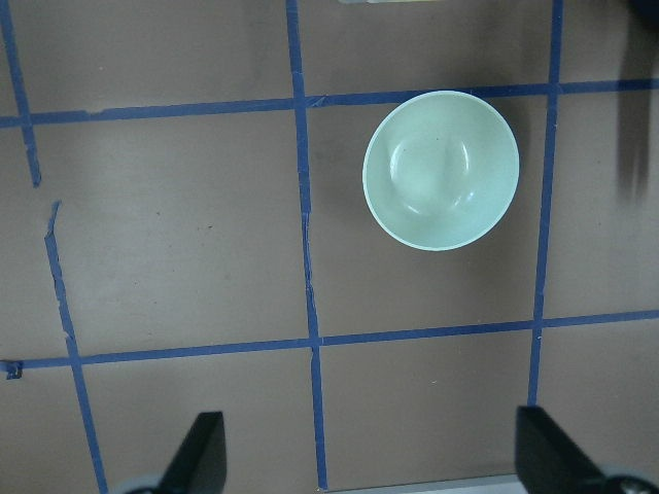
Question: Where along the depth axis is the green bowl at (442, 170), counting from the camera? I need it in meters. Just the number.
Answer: 0.456

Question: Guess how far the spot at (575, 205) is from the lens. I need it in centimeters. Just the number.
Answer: 47.9

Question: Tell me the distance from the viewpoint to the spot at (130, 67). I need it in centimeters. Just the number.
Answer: 42.1

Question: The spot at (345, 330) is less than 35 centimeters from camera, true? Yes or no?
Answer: no

